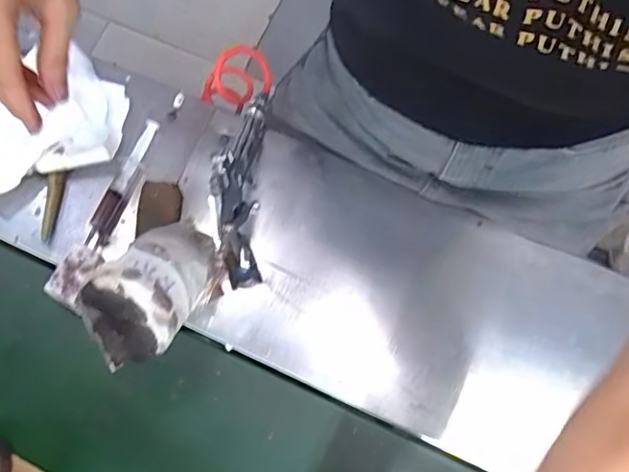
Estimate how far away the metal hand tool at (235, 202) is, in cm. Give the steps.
Edges: (257, 93), (248, 287)
True span across the view: about 19.0 cm
Span in the image = sqrt((257 - 248)^2 + (287 - 93)^2) = 194 px
Focal length: about 560 px
Distance from the camera = focal length * true span / span in the image = 560 * 19.0 / 194 = 54.8 cm
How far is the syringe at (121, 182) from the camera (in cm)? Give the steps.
Edges: (156, 121), (90, 250)
True span across the view: about 15.2 cm
Span in the image = sqrt((156 - 90)^2 + (250 - 121)^2) = 145 px
Distance from the camera = focal length * true span / span in the image = 560 * 15.2 / 145 = 58.7 cm
